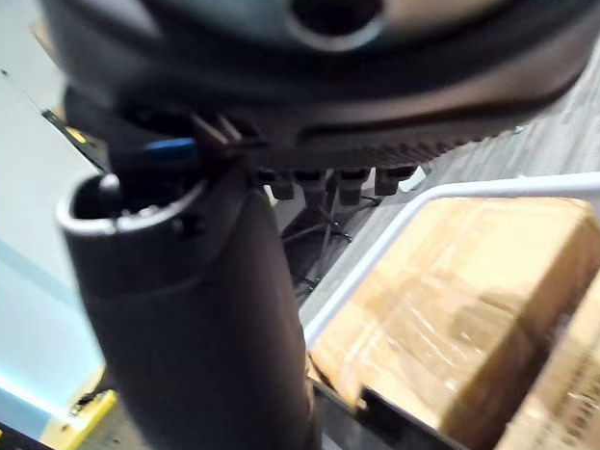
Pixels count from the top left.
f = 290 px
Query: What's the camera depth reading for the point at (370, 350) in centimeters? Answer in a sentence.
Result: The camera is 22.0 centimeters from the point at (370, 350).
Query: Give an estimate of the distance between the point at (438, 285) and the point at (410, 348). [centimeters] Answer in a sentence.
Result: It comes to 5.4 centimeters.
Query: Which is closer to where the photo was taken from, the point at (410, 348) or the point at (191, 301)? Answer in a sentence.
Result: Pretty sure it's the point at (191, 301).
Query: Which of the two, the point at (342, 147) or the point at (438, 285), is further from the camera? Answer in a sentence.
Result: The point at (438, 285) is further away.
